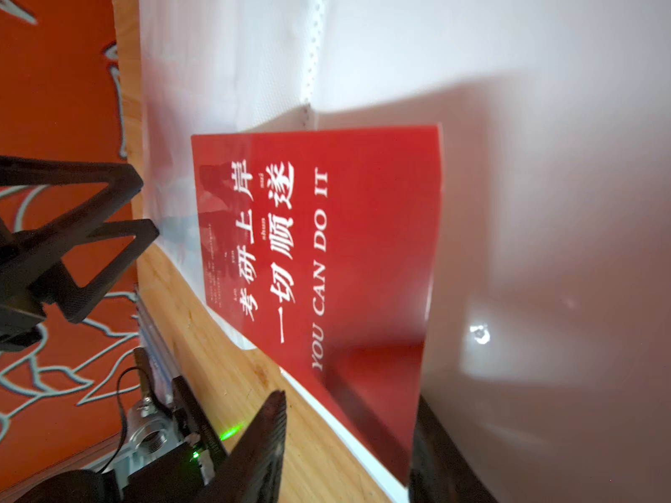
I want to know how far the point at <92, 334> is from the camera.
The z-distance from the camera to the point at <92, 334> is 0.469 m.
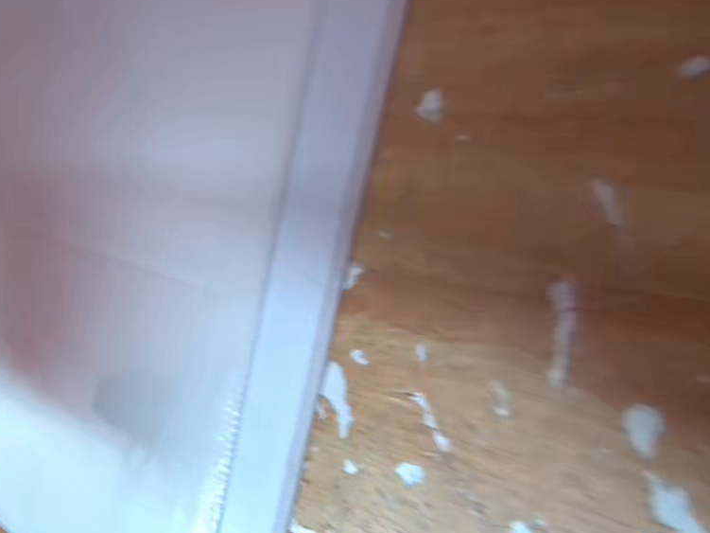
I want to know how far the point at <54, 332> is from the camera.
The z-distance from the camera to the point at <54, 332> is 0.222 m.
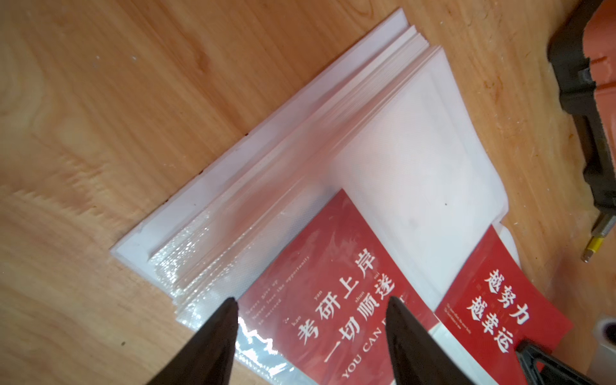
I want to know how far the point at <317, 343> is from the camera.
The z-distance from the camera to the point at <317, 343> is 0.147 m.
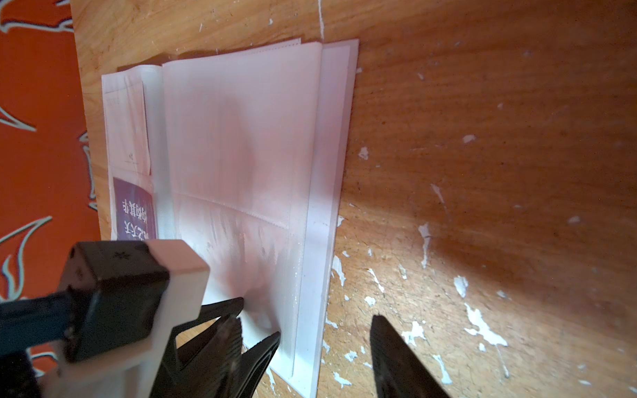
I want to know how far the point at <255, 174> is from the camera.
The z-distance from the camera to the point at <255, 174> is 0.182 m.
